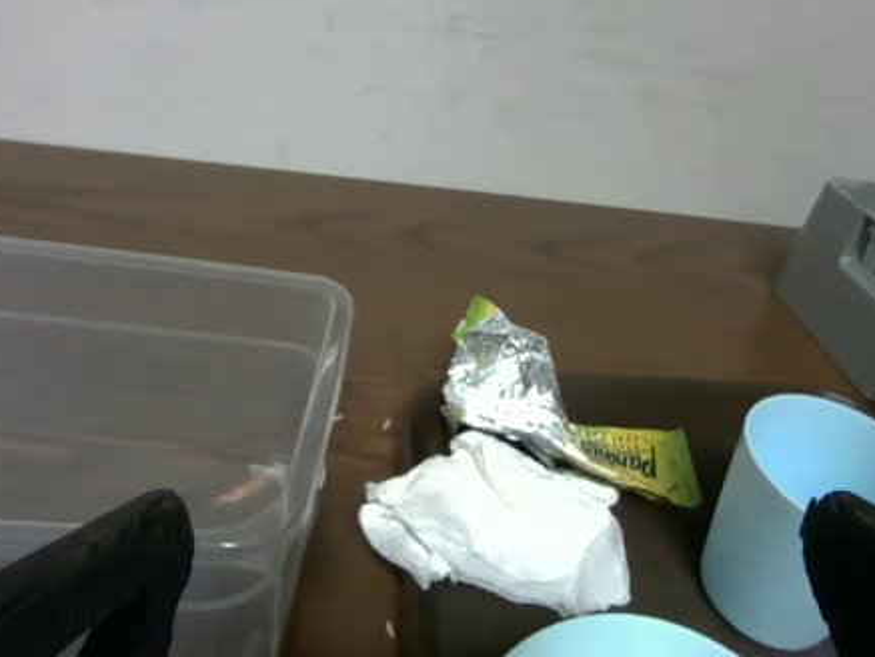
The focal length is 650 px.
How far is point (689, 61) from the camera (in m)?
0.58
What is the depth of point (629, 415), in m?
0.38
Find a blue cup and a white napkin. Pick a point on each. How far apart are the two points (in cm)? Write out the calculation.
Blue cup: pixel (815, 447), depth ≈ 27.8 cm
White napkin: pixel (495, 523), depth ≈ 27.4 cm
Difference across the image ≈ 14.1 cm
Depth difference = 27.8 − 27.4 = 0.4 cm
Straight-line distance = √(difference across the image² + depth difference²) = √(14.1² + 0.4²) = 14.1 cm
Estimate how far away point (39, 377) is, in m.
0.28
